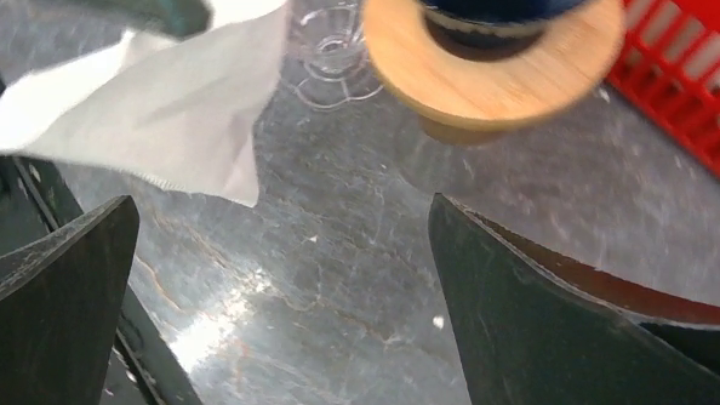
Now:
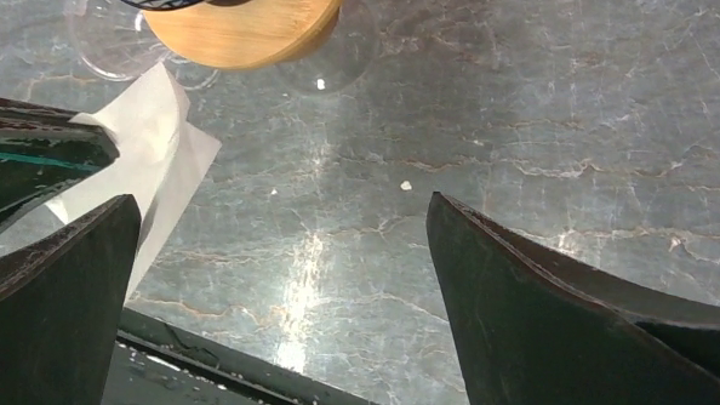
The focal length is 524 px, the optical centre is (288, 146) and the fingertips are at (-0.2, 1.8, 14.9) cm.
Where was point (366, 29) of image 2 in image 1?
[493, 165]
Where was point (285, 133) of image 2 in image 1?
[360, 198]
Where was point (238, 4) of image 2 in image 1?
[452, 53]
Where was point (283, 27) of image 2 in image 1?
[486, 100]
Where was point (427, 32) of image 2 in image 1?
[546, 205]
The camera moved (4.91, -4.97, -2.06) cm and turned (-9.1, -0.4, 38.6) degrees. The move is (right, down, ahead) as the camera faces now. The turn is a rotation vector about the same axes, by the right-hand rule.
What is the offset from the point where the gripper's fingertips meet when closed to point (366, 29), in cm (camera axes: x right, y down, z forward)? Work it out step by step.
Same point in image 1: (493, 165)
Lens distortion: small
With the camera's turn undone = (493, 165) rotated by (9.1, 0.4, -38.6) degrees = (441, -50)
Disparity in y = -50 - 29 = -79 px
Pixels from centre = -50 - 146 = -196 px
Depth = (focal length × move down - pixels from centre × move ahead) / disparity = (524 × (-4.97) - (-196) × (-2.06)) / (-79) = (-2604.28 - 403.76) / (-79) = -3008.04 / (-79) = 38.1 cm
Right of the camera = (x - centre x) × depth / focal length = (366 - 288) × 38.1 / 524 = 5.7 cm
Down from the camera = (y - centre y) × depth / focal length = (29 - 146) × 38.1 / 524 = -8.5 cm
From the fingertips = (right, down, depth) - fingertips = (5.7, -8.5, 38.1) - (-0.2, 1.8, 14.9) = (5.9, -10.3, 23.2) cm
Would closing now pinch that exact spot? no
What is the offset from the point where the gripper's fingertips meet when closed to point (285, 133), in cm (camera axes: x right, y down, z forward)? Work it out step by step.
Same point in image 1: (360, 198)
Lens distortion: small
With the camera's turn undone = (360, 198) rotated by (9.1, 0.4, -38.6) degrees = (353, 63)
Disparity in y = 63 - 133 = -70 px
Pixels from centre = 63 - 146 = -83 px
Depth = (focal length × move down - pixels from centre × move ahead) / disparity = (524 × (-4.97) - (-83) × (-2.06)) / (-70) = (-2604.28 - 170.98) / (-70) = -2775.26 / (-70) = 39.6 cm
Right of the camera = (x - centre x) × depth / focal length = (285 - 288) × 39.6 / 524 = -0.2 cm
Down from the camera = (y - centre y) × depth / focal length = (133 - 146) × 39.6 / 524 = -1.0 cm
From the fingertips = (right, down, depth) - fingertips = (-0.2, -1.0, 39.6) - (-0.2, 1.8, 14.9) = (0.0, -2.8, 24.7) cm
Would closing now pinch that exact spot? no
